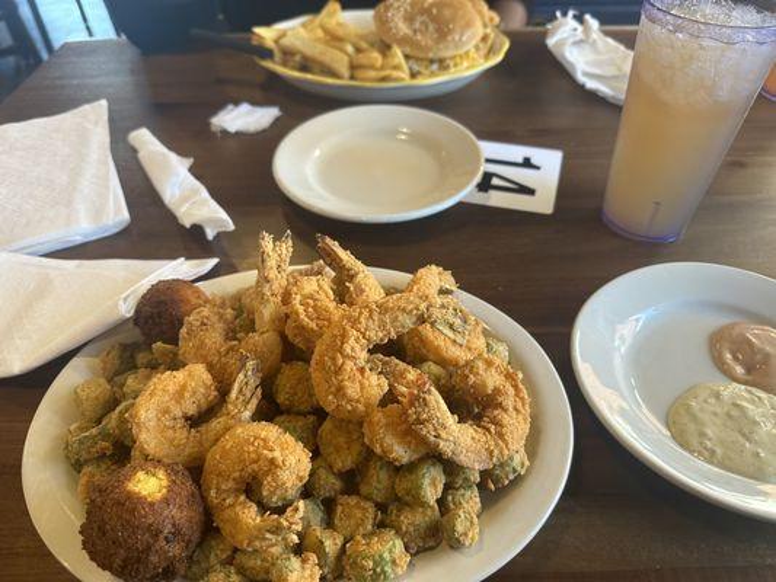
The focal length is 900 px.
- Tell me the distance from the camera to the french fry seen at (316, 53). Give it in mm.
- 891 mm
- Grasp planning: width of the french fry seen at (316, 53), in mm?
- 21 mm
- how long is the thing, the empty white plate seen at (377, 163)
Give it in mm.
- 187 mm
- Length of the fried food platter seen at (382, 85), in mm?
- 234 mm
